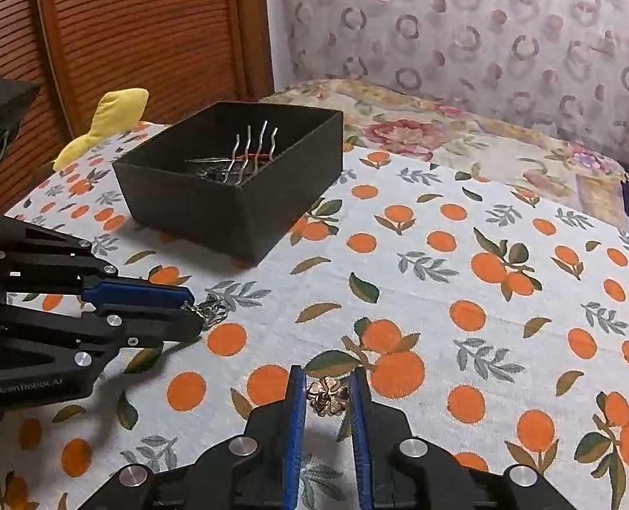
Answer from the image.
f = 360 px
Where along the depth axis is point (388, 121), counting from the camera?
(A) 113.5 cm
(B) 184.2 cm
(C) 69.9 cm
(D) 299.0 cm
A

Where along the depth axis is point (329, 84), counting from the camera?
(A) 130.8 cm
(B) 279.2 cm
A

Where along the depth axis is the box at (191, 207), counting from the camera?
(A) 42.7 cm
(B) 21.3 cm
B

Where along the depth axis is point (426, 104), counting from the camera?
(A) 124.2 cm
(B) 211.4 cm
A

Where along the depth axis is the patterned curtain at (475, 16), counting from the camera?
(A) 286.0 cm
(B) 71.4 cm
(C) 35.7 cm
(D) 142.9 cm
D

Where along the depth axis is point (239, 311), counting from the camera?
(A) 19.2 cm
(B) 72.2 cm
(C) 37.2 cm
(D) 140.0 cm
A

